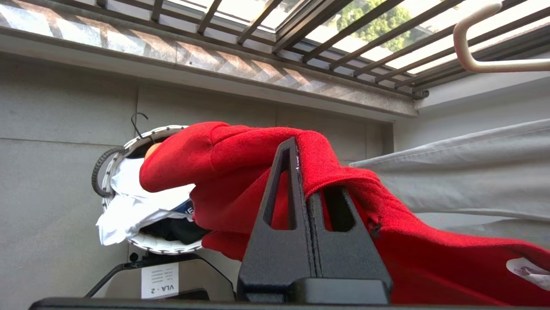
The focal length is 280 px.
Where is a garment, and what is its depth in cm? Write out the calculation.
Pixel: (138, 208)
Edge pixels: (128, 158), (150, 223)
Apparent span = √((150 − 128)² + (223 − 158)²) = 69 px
True span ≈ 18.5 cm
Depth = focal length × true span / apparent span = 280 × 18.5 / 69 = 75.1 cm
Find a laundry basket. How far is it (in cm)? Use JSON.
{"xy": [149, 242], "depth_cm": 77.5}
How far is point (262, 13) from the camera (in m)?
0.728
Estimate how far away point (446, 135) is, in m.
1.360
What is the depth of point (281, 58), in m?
1.031
